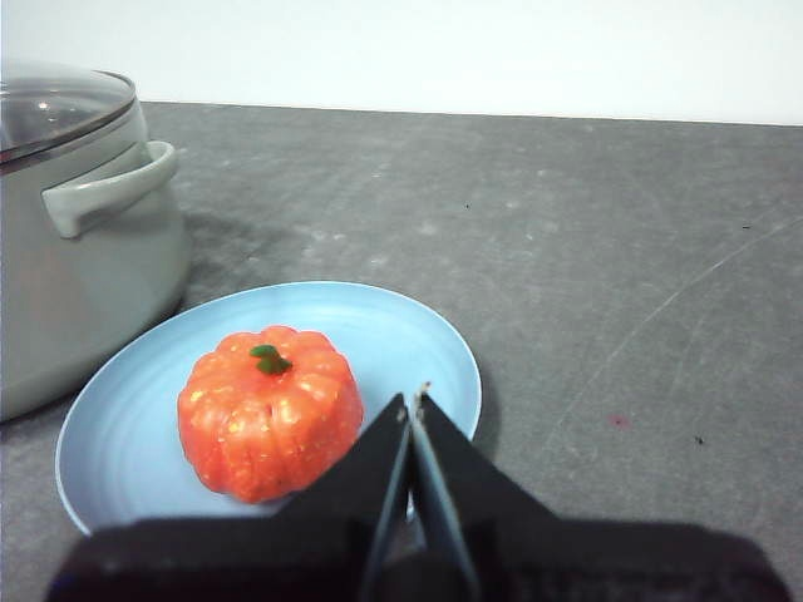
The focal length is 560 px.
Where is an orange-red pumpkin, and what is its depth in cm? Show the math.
Location: (267, 411)
Edge pixels: (180, 441), (355, 383)
Size in the image = sqrt((355 - 180)^2 + (441 - 383)^2) = 184 px
Actual size: about 7.6 cm
Distance from the camera = focal length * actual size / size in the image = 560 * 7.6 / 184 = 23.1 cm
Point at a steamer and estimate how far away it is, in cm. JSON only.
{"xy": [75, 289], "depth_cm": 28.1}
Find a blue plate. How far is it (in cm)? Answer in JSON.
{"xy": [126, 427], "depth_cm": 28.5}
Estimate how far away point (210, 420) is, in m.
0.23
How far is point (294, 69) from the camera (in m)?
0.79
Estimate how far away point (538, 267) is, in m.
0.41
